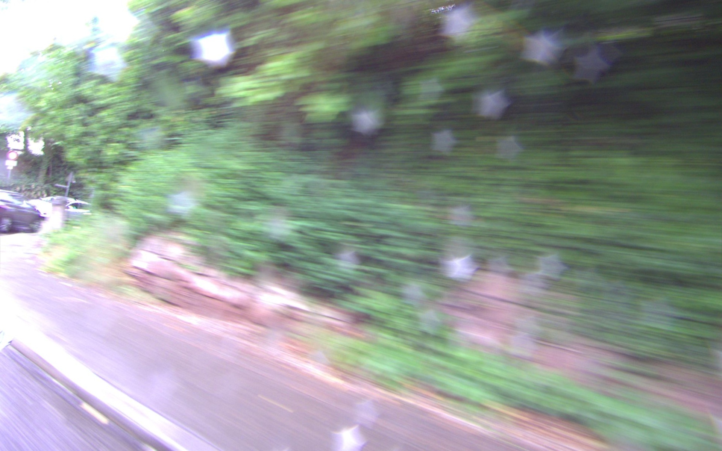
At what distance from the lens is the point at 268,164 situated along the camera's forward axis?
15.6 ft

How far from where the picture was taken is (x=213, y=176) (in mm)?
5022

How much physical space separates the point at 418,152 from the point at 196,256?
126 inches

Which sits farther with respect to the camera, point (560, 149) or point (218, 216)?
point (218, 216)

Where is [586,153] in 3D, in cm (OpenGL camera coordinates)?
(195, 69, -323)

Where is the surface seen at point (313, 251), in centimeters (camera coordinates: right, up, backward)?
(-53, -17, -401)

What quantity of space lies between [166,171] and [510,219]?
4.61 metres

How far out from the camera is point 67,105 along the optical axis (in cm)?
720

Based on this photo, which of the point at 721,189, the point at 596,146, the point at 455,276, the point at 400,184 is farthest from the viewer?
the point at 400,184

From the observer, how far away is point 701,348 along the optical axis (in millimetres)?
2677

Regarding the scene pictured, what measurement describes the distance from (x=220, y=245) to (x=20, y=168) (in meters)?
29.2

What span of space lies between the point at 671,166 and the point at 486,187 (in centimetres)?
144

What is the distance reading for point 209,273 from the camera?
4.85 metres

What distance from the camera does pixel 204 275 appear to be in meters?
4.86

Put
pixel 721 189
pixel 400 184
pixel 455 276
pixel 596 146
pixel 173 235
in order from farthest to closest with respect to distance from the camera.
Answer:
pixel 173 235 > pixel 400 184 > pixel 455 276 > pixel 596 146 > pixel 721 189

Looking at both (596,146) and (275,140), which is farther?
(275,140)

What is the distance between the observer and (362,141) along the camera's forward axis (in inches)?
180

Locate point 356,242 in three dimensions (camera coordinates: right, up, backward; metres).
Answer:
(-0.07, -0.08, -4.41)

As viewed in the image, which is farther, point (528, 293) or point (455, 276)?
point (455, 276)

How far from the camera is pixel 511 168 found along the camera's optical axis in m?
3.59

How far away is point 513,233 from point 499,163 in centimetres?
68

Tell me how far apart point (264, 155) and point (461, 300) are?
116 inches

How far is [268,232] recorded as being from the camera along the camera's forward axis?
4.07m
